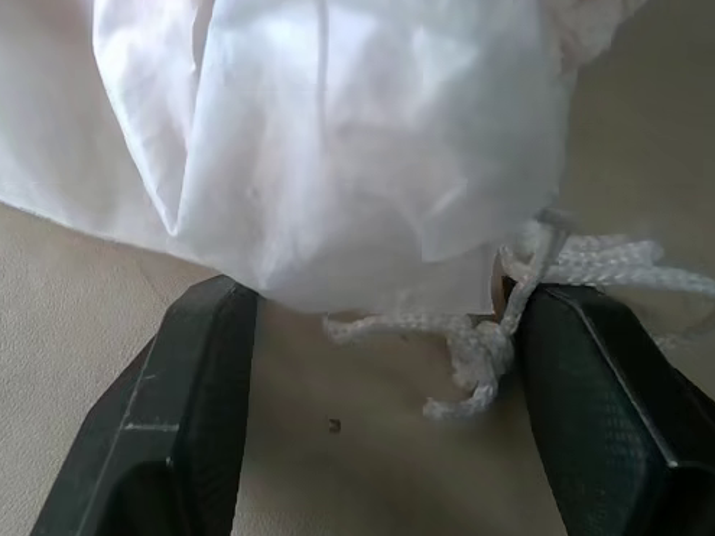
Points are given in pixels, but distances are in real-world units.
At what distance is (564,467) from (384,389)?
0.029 m

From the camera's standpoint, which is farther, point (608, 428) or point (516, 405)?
point (516, 405)

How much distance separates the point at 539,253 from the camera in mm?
90

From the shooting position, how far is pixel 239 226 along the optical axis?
7.1cm

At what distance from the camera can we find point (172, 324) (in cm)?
7.2

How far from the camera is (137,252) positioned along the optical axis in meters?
0.103

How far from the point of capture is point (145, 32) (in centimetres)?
6.7

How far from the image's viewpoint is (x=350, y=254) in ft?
0.232

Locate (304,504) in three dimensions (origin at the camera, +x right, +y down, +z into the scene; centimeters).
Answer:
(-0.8, 3.5, 8.5)

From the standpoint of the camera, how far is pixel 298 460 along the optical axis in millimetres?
88

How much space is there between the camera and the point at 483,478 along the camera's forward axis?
0.089 metres

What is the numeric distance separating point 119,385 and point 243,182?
0.028 metres

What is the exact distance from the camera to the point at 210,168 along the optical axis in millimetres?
67

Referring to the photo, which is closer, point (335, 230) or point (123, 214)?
point (335, 230)

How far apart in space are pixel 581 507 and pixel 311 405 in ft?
0.135

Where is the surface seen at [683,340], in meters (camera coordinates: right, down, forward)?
(0.054, 0.012, 0.096)

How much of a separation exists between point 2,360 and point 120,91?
0.050m

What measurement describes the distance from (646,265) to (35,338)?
100 mm

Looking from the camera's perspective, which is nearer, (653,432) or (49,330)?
(653,432)

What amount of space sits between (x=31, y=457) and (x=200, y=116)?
0.058 metres

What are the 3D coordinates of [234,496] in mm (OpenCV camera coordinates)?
(-17, 32, 80)
